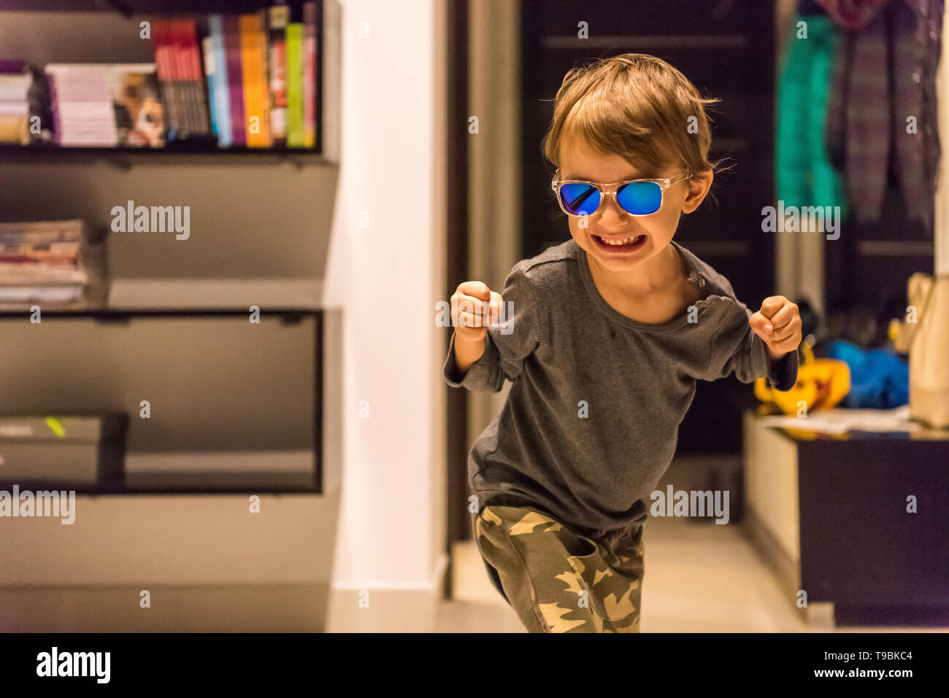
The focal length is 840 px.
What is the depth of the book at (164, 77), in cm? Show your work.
Opposite edges: (161, 20), (175, 137)
True span ~ 25.6 cm
Span in pixels = sqrt((175 - 161)**2 + (137 - 20)**2) = 118 px
Distance from the camera = focal length * true span / span in pixels = 840 * 25.6 / 118 = 182.2 cm
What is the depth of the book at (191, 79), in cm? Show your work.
Opposite edges: (177, 20), (190, 137)
True span ~ 25.5 cm
Span in pixels = sqrt((190 - 177)**2 + (137 - 20)**2) = 118 px
Distance from the camera = focal length * true span / span in pixels = 840 * 25.5 / 118 = 181.5 cm
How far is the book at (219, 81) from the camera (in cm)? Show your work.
Opposite edges: (211, 15), (223, 147)
True span ~ 28.6 cm
Span in pixels = sqrt((223 - 211)**2 + (147 - 15)**2) = 133 px
Distance from the camera = focal length * true span / span in pixels = 840 * 28.6 / 133 = 180.6 cm
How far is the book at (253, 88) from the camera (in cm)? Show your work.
Opposite edges: (251, 15), (259, 147)
True span ~ 28.7 cm
Span in pixels = sqrt((259 - 251)**2 + (147 - 15)**2) = 132 px
Distance from the camera = focal length * true span / span in pixels = 840 * 28.7 / 132 = 182.6 cm
